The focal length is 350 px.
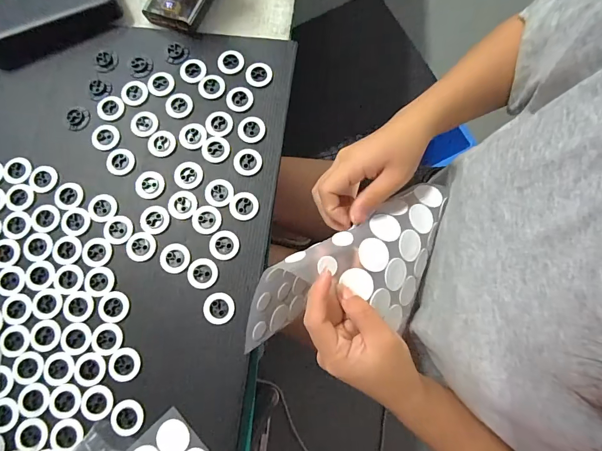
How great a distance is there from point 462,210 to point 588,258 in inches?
3.92

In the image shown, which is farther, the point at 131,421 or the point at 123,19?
the point at 123,19

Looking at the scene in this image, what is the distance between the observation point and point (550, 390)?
0.220m

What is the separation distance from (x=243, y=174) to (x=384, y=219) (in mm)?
148

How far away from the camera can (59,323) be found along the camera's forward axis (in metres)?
0.329

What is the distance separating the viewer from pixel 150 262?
341 millimetres

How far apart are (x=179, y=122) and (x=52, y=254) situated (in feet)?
0.594

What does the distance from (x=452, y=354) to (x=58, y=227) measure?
381mm

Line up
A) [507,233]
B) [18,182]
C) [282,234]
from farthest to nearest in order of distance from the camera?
[282,234] → [18,182] → [507,233]

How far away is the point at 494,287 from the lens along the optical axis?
26.4 centimetres

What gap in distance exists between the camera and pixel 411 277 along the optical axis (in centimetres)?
33.1

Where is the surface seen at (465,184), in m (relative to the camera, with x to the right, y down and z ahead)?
(0.143, -0.035, 0.307)

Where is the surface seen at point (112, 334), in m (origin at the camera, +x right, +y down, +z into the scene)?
(-0.174, 0.101, 0.327)

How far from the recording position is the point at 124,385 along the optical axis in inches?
12.45

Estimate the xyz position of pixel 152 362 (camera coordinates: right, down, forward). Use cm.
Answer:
(-13.5, 12.5, 32.3)

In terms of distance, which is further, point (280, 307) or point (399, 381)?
point (280, 307)

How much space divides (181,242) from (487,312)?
273mm

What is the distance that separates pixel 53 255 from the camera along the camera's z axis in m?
0.343

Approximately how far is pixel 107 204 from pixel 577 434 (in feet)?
1.333

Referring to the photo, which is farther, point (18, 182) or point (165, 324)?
point (18, 182)

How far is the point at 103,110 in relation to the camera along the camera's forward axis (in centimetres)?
37.7

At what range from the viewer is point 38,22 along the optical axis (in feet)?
1.244

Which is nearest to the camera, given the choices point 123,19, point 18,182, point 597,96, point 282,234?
point 597,96
